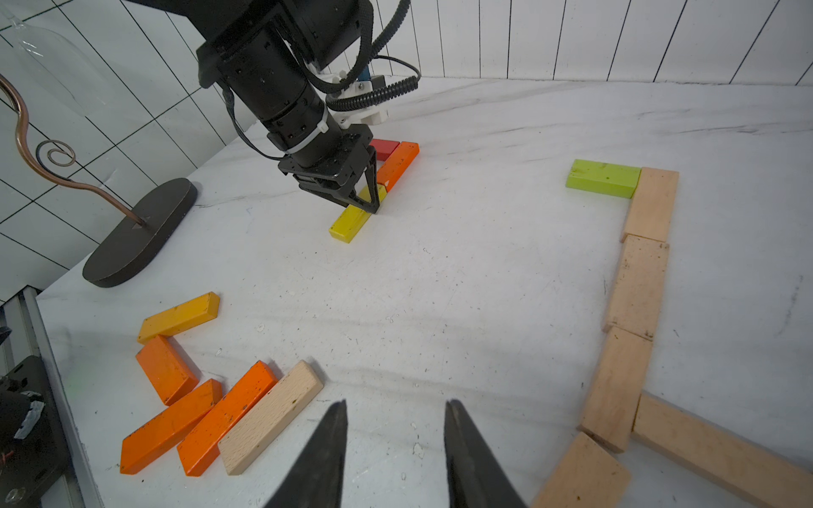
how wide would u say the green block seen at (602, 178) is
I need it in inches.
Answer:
1.3 in, roughly.
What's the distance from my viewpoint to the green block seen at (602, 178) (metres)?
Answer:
Close to 0.295 m.
